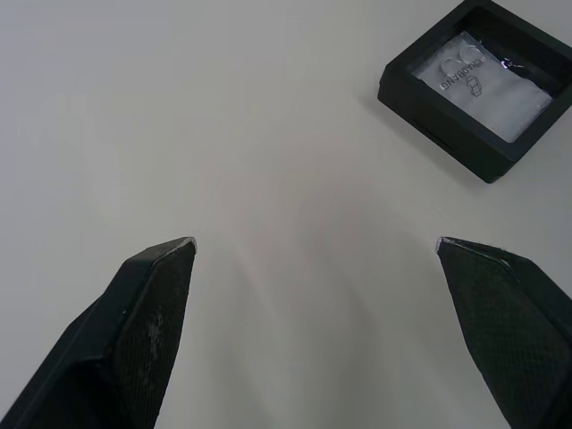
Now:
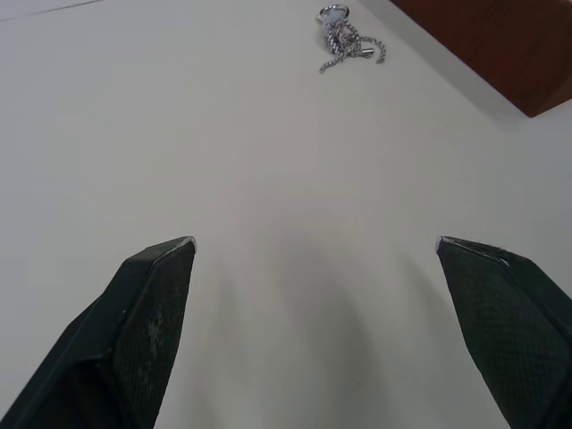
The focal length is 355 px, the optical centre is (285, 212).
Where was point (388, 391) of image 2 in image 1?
[385, 213]
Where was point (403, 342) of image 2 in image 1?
[397, 178]
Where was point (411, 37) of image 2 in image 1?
out of view
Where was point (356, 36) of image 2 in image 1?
out of view
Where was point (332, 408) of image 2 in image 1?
[340, 229]
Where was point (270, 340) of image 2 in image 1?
[285, 185]
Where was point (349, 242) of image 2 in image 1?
[348, 105]
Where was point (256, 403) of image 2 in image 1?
[278, 228]
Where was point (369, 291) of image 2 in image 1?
[367, 142]
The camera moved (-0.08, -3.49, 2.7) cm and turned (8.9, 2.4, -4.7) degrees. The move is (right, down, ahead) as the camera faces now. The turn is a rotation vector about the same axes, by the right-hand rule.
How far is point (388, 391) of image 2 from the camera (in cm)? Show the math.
Same point in image 1: (385, 213)
Lens distortion: small
Without the rotation = (385, 213) rotated by (-8.9, -2.4, 4.7) degrees = (368, 276)
Shift in y = 276 - 391 = -115 px
Pixels from centre = 276 - 212 = 64 px
Depth = (focal length * move down - pixels from centre * move ahead) / shift = (355 * (-3.49) - 64 * 2.7) / (-115) = (-1238.95 - 172.8) / (-115) = -1411.75 / (-115) = 12.3 cm
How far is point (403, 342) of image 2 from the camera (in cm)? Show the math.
Same point in image 1: (397, 178)
Lens distortion: small
Without the rotation = (397, 178) rotated by (-8.9, -2.4, 4.7) degrees = (381, 242)
Shift in y = 242 - 342 = -100 px
Pixels from centre = 242 - 212 = 30 px
Depth = (focal length * move down - pixels from centre * move ahead) / shift = (355 * (-3.49) - 30 * 2.7) / (-100) = (-1238.95 - 81) / (-100) = -1319.95 / (-100) = 13.2 cm
